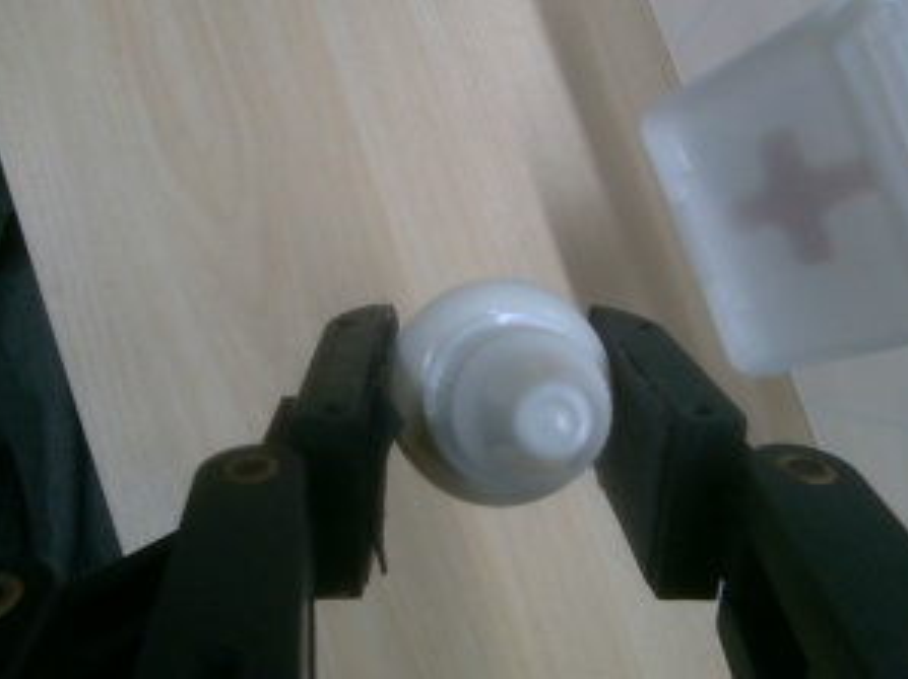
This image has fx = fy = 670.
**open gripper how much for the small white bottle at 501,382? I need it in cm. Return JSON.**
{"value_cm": 2.8}

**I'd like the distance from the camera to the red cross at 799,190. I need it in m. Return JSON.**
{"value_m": 0.143}

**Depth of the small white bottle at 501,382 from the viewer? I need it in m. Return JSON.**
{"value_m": 0.081}

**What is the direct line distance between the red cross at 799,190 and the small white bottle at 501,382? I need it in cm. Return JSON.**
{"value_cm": 10.1}

